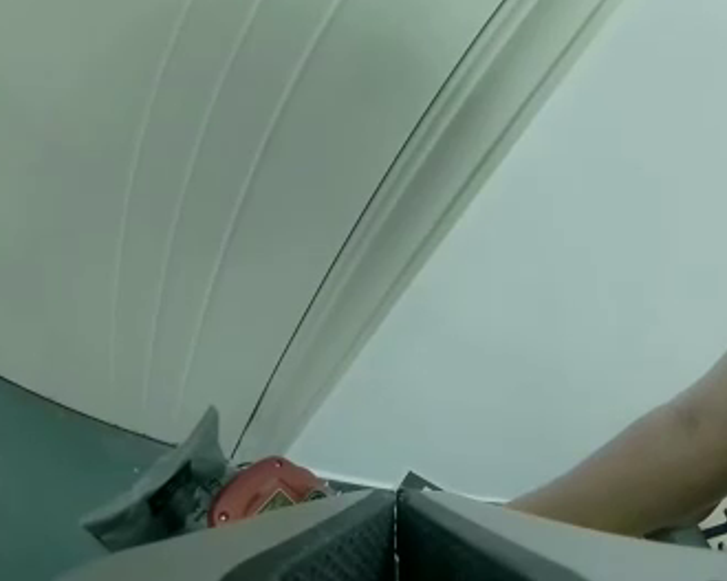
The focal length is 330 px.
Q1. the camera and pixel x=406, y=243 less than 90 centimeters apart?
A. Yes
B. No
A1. A. Yes

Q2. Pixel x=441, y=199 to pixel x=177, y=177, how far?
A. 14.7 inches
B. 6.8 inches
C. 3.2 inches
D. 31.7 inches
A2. A. 14.7 inches

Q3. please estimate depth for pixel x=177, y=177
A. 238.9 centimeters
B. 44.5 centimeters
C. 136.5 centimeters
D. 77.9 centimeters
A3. B. 44.5 centimeters

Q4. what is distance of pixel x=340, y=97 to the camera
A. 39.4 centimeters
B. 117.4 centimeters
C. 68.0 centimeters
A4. A. 39.4 centimeters

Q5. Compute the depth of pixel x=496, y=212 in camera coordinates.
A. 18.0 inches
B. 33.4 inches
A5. A. 18.0 inches

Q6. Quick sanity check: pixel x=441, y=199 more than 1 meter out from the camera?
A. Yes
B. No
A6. B. No

